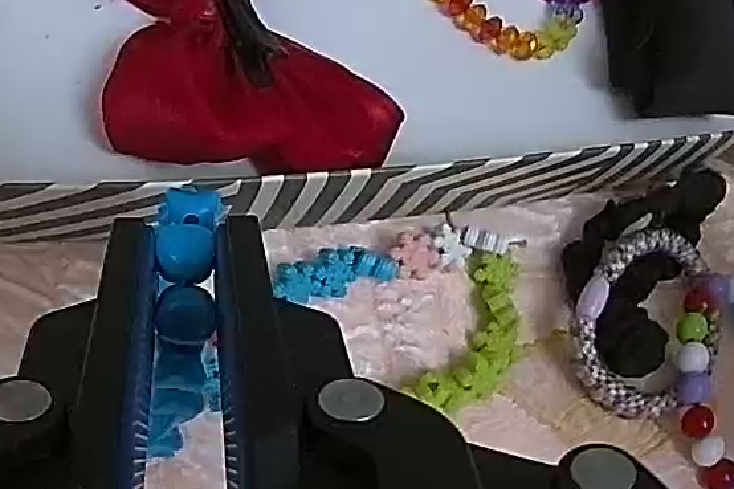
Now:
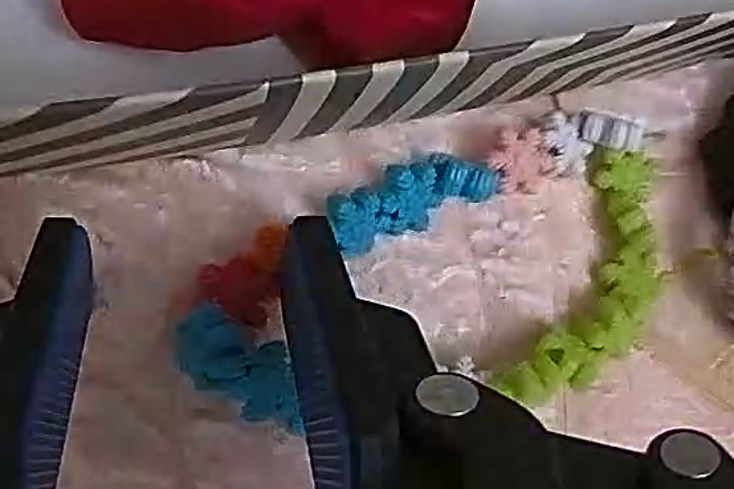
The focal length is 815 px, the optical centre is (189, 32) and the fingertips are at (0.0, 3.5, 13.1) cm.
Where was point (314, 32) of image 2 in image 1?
[275, 158]
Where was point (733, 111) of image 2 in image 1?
[589, 231]
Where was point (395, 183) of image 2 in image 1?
[325, 260]
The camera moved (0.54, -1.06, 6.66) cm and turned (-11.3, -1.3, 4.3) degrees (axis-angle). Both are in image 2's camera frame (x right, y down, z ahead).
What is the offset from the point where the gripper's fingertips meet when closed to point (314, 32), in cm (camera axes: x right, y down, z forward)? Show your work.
Match in image 1: (275, 158)
Lens distortion: small
Without the rotation = (275, 158) rotated by (11.3, 1.3, -4.3) degrees = (296, -11)
Parallax in y = -11 - 32 = -43 px
Pixels from centre = -11 - 32 = -43 px
Depth = (focal length · move down - pixels from centre · move ahead) / parallax = (815 · (-1.06) - (-43) · 6.66) / (-43) = (-863.9 - (-286.38)) / (-43) = -577.52 / (-43) = 13.4 cm
Right of the camera = (x - centre x) · depth / focal length = (314 - 189) · 13.4 / 815 = 2.1 cm
Down from the camera = (y - centre y) · depth / focal length = (32 - 32) · 13.4 / 815 = 0.0 cm
Offset = (right, down, depth) - fingertips = (2.1, 0.0, 13.4) - (0.0, 3.5, 13.1) = (2.1, -3.5, 0.3) cm
Between the fingers? no
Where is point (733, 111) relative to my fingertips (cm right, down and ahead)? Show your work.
Match in image 1: (589, 231)
Lens distortion: too large to triangulate
Estimated depth ≈ 14.5 cm
Right of the camera ≈ 11.6 cm
Down from the camera ≈ 1.7 cm
Offset = (right, down, depth) - fingertips = (11.6, 1.7, 14.5) - (0.0, 3.5, 13.1) = (11.6, -1.8, 1.4) cm
Between the fingers? no
